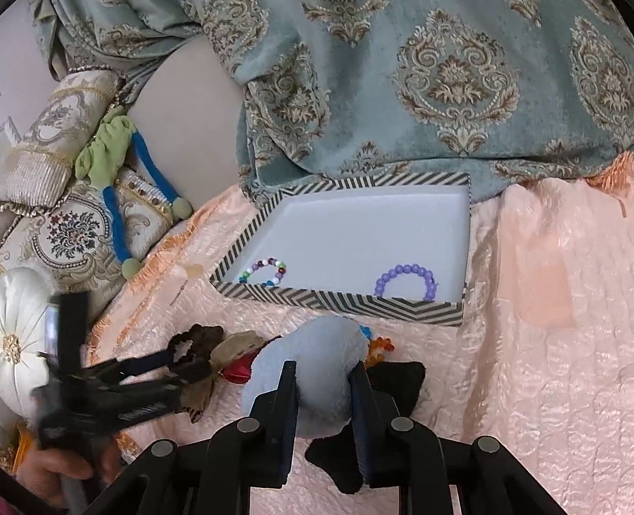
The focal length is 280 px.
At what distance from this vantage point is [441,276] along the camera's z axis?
27.8 cm

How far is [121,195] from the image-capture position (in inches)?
29.10

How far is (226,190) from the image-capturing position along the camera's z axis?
0.748 m

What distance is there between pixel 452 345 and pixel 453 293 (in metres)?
0.057

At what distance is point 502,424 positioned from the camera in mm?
138

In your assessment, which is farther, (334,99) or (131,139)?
(131,139)

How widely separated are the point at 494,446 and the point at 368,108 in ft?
1.662

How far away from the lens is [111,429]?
0.411ft

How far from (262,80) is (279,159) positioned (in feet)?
0.570

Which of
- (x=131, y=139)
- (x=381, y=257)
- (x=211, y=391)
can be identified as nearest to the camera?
(x=211, y=391)

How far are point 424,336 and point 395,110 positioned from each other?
373 mm

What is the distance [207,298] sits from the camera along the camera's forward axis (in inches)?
15.82

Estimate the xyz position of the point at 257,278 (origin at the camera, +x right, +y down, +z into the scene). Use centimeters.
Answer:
(-8.5, 2.9, 39.9)

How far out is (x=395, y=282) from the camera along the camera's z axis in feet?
0.978

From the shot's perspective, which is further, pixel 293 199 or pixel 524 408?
pixel 293 199

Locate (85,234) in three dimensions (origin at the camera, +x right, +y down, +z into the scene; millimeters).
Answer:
(-676, -98, 628)

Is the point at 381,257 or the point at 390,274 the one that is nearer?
the point at 390,274

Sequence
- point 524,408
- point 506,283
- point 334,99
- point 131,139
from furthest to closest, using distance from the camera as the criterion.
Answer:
point 131,139 → point 334,99 → point 506,283 → point 524,408

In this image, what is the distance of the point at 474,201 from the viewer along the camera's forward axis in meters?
0.351

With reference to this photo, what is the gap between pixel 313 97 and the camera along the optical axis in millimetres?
497

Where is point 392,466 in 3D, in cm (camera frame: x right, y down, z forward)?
(2.0, 5.2, 5.6)

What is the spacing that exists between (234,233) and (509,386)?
515 mm

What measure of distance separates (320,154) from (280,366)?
1.618 feet
